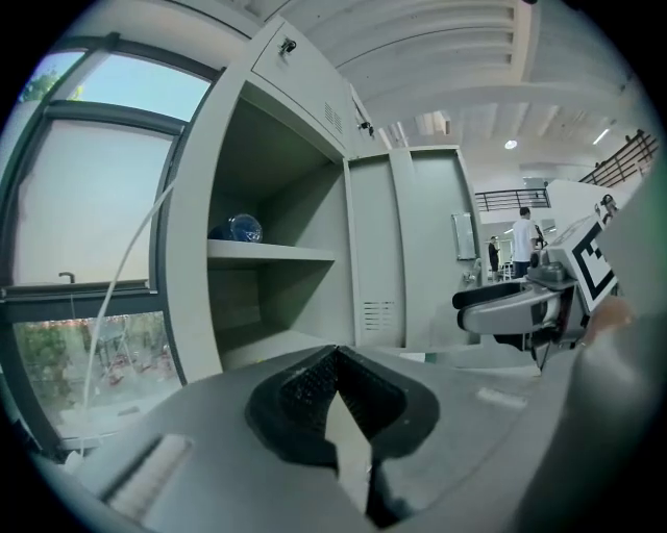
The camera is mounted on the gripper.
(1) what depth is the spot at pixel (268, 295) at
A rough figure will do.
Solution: around 50 cm
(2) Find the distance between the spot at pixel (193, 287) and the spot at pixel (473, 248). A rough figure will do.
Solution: around 39 cm
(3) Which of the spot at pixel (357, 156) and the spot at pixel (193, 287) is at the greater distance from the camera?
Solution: the spot at pixel (357, 156)
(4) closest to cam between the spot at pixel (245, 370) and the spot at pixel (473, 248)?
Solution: the spot at pixel (245, 370)
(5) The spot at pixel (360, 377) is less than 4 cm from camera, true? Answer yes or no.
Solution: no
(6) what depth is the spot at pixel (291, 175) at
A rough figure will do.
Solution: around 38 cm
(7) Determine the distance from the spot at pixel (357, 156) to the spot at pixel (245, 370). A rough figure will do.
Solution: around 38 cm
